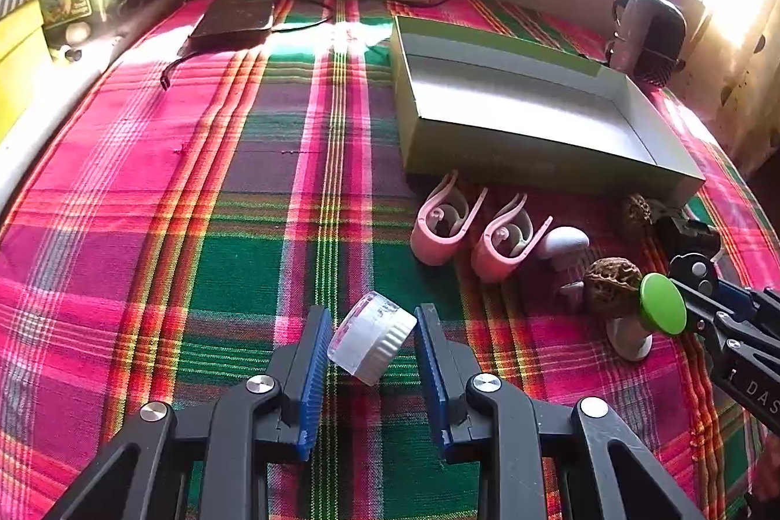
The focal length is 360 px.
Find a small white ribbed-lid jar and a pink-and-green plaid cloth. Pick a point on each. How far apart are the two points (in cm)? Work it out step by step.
Small white ribbed-lid jar: at (374, 344), depth ~ 10.0 cm
Pink-and-green plaid cloth: at (231, 248), depth ~ 14.7 cm
Difference across the image ~ 6.6 cm
Depth difference = 14.7 - 10.0 = 4.7 cm
Straight-line distance = sqrt(difference across the image**2 + depth difference**2) = sqrt(6.6**2 + 4.7**2) = 8.1 cm
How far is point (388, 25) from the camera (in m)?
0.316
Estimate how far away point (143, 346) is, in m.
0.114
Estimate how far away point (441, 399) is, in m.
0.074
